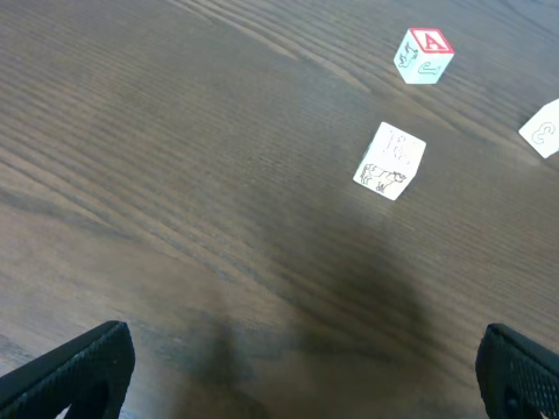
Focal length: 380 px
1. Need the farther of point (224, 70) and point (390, 343) from the camera.
point (224, 70)
2. Does point (30, 148) or point (452, 398) sit farther from the camera?
point (30, 148)
3. Point (538, 305) or point (275, 47): which one is farther away from the camera?
point (275, 47)
4. Work out how far point (30, 148) is from point (538, 305).
12.0 inches
5. Determine the distance from point (348, 150) to point (275, 47).
4.2 inches
6. depth from camera for point (348, 150)
9.9 inches
7. What is the true 3D distance from point (224, 70) to point (390, 343)?
8.2 inches
